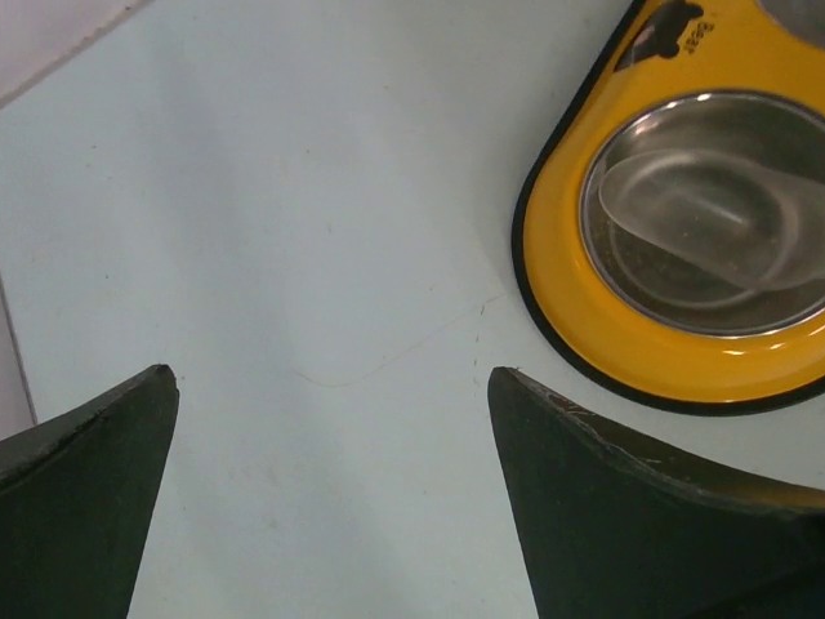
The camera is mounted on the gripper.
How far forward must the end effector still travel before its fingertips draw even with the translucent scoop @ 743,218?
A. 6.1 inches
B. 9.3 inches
A.
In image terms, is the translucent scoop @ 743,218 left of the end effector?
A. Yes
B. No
B.
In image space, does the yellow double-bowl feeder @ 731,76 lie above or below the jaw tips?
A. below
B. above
B.
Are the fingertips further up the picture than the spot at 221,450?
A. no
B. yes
B.
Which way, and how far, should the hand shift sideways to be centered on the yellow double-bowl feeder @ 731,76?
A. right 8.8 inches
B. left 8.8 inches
A.
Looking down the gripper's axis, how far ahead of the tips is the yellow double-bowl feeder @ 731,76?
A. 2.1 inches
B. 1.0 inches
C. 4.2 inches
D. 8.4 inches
D.
